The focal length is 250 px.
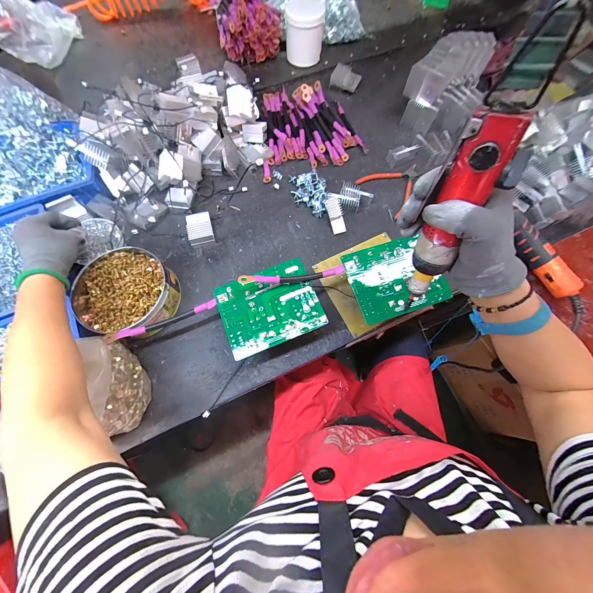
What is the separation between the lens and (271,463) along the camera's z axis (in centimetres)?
53.2

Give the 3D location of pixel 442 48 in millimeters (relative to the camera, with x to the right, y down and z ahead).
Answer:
(327, -556, 562)

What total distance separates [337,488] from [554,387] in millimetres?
279

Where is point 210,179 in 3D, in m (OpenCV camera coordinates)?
(-0.193, -0.261, 0.560)

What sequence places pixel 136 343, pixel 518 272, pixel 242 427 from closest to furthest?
pixel 518 272
pixel 136 343
pixel 242 427

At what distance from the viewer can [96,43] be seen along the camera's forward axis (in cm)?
73.7

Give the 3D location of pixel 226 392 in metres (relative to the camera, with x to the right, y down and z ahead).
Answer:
(-0.114, 0.158, 0.410)

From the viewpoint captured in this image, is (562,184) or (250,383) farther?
(562,184)

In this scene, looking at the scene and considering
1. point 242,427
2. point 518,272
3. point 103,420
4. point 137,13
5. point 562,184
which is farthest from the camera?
point 242,427

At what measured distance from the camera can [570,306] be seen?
44.5 centimetres

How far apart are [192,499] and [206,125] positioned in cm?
129.6

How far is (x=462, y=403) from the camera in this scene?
103.1 cm

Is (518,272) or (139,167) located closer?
(518,272)

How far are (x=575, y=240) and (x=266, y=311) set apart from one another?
68.2 centimetres

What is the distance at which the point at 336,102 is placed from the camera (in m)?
0.638

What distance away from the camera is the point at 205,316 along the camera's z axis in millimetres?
458

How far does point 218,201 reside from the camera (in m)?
0.540

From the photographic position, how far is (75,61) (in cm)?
71.5

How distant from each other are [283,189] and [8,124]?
53.9 cm

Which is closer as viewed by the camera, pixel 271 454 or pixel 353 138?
pixel 271 454

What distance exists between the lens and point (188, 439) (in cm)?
106.6

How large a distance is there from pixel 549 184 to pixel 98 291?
0.913 meters

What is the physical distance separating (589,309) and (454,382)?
663 millimetres
